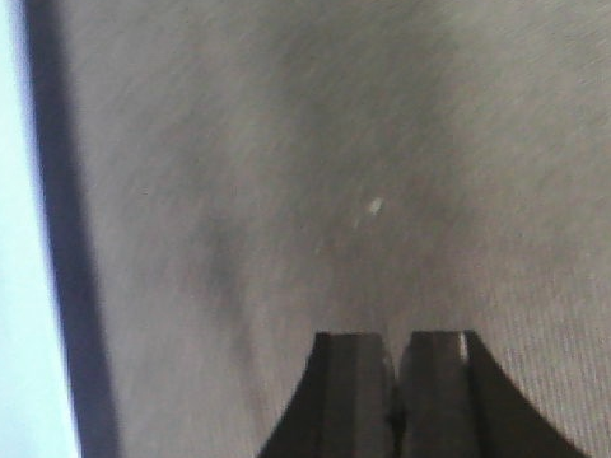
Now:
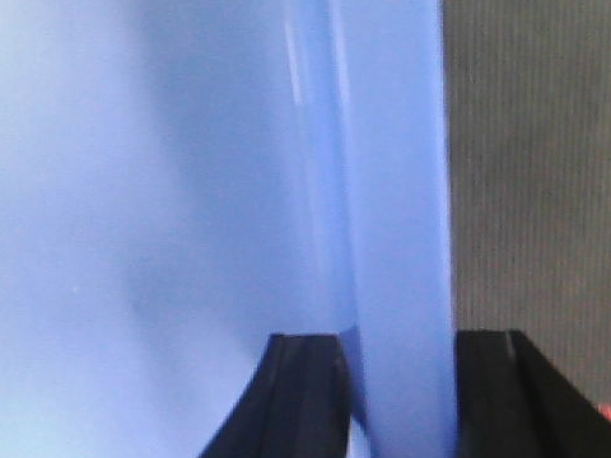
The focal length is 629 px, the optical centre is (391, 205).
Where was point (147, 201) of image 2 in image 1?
out of view
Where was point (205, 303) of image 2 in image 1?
out of view
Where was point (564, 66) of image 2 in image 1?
[163, 290]
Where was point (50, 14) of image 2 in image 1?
out of view
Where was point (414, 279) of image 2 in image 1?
out of view
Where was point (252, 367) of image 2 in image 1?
out of view
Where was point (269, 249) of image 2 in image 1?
out of view
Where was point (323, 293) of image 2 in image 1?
out of view
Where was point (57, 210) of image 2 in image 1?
out of view
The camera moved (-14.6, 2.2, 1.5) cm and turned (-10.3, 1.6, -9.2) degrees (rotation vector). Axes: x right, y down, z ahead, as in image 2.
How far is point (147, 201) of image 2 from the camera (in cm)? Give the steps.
Same point in image 1: out of view, so can't triangulate
Depth: about 14.0 cm
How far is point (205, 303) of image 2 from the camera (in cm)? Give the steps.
Same point in image 1: out of view, so can't triangulate
Depth: about 14.6 cm
